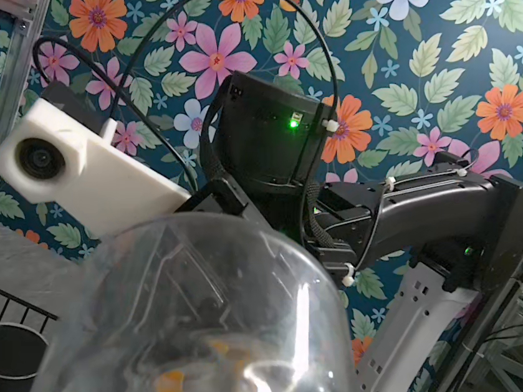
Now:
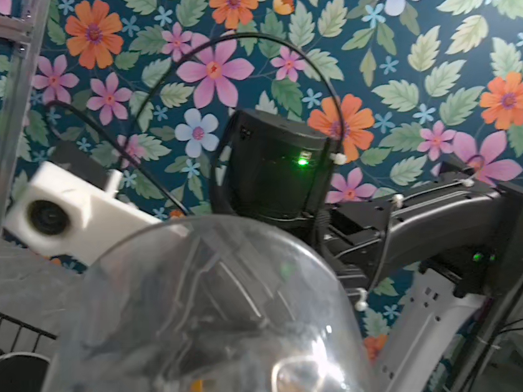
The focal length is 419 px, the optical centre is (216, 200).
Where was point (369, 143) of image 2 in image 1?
[367, 145]
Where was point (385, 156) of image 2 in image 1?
[381, 158]
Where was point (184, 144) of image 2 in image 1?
[183, 134]
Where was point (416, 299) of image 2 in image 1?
[405, 293]
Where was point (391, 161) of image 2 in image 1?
[387, 164]
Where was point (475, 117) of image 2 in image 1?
[472, 126]
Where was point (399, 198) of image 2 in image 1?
moved
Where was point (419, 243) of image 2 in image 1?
moved
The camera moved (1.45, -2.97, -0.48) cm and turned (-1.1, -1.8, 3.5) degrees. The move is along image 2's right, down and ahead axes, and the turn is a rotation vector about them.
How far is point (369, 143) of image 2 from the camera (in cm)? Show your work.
In image 1: (367, 145)
Lens distortion: small
Corrected for the turn = (367, 145) rotated by (1.1, 1.8, -3.5) degrees = (379, 126)
Shift in y = 126 − 143 = -17 px
Pixels from centre = 126 − 200 = -74 px
Depth = (focal length × move down − pixels from centre × move ahead) ÷ shift = (419 × (-2.97) − (-74) × (-0.48)) ÷ (-17) = (-1244.43 − 35.52) ÷ (-17) = -1279.95 ÷ (-17) = 75.3 cm
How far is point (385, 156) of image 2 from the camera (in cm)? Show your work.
In image 1: (381, 158)
Lens distortion: small
Corrected for the turn = (381, 158) rotated by (1.1, 1.8, -3.5) degrees = (394, 139)
Shift in y = 139 − 156 = -17 px
Pixels from centre = 139 − 200 = -61 px
Depth = (focal length × move down − pixels from centre × move ahead) ÷ shift = (419 × (-2.97) − (-61) × (-0.48)) ÷ (-17) = (-1244.43 − 29.28) ÷ (-17) = -1273.71 ÷ (-17) = 74.9 cm
